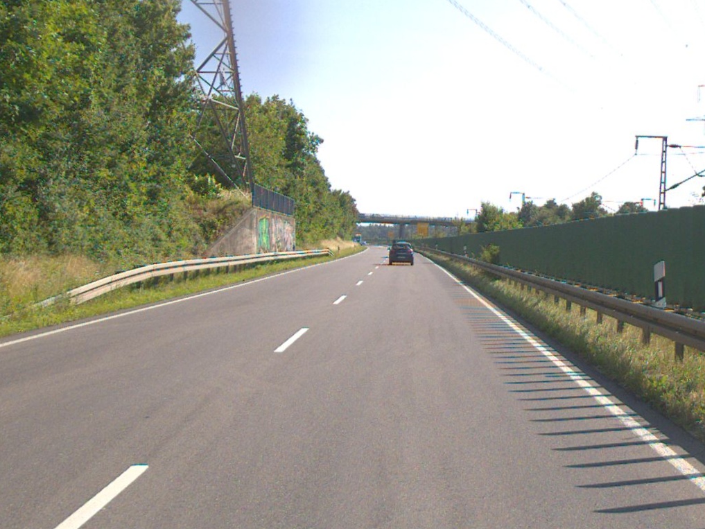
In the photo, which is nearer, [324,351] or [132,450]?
[132,450]

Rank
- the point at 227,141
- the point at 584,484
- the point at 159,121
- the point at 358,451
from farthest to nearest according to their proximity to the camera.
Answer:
the point at 227,141, the point at 159,121, the point at 358,451, the point at 584,484

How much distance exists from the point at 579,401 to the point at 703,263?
9.90 feet

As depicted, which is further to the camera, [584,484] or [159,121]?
[159,121]

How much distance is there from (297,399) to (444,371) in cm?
294

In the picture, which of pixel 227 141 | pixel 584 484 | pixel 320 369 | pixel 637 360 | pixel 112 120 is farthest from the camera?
pixel 227 141

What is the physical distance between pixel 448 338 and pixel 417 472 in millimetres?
10436

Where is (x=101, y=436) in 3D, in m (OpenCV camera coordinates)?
(-1.95, 1.27, 8.94)

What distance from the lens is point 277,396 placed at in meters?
11.2

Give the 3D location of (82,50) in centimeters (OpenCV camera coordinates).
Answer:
(-642, -487, 2718)

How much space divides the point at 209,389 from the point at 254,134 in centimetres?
5558

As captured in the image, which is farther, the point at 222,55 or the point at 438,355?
the point at 222,55

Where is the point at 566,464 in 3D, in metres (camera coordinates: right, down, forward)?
(1.52, 1.35, 7.88)

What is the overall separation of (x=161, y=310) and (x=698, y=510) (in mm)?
18484

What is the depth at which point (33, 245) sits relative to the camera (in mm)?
30023

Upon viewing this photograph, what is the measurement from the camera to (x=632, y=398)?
1133cm

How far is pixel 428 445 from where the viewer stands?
8.54m

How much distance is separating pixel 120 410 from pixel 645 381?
18.8ft

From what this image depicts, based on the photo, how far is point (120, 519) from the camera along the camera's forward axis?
20.6 feet

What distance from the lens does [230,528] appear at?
6203 millimetres

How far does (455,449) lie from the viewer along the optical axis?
8426mm

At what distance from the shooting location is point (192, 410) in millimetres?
10345

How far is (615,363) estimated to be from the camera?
1411cm
